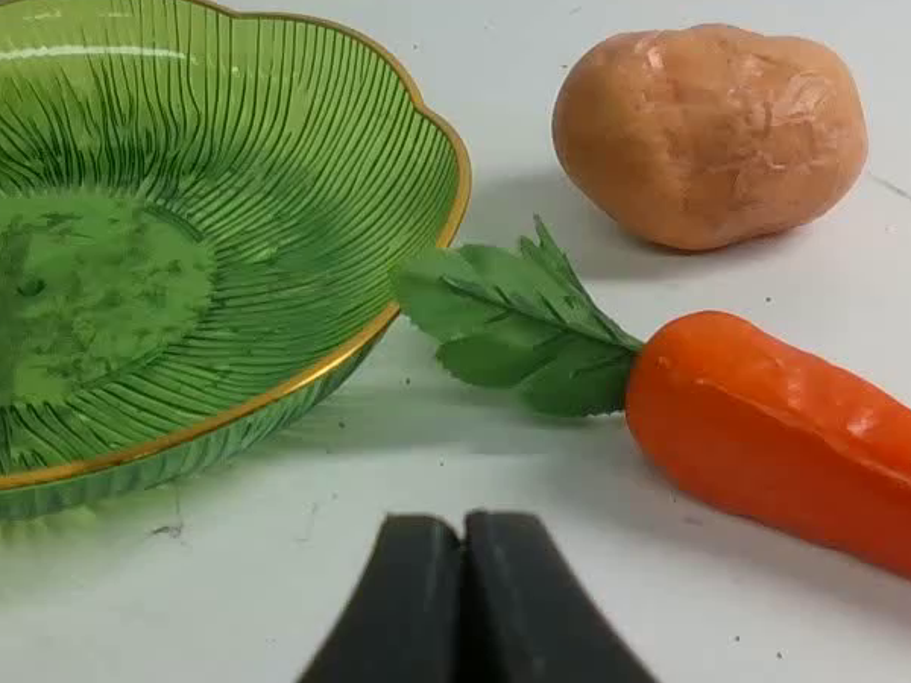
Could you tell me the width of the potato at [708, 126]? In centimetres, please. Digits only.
9.1
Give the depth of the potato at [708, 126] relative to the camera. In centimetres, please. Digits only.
39.6
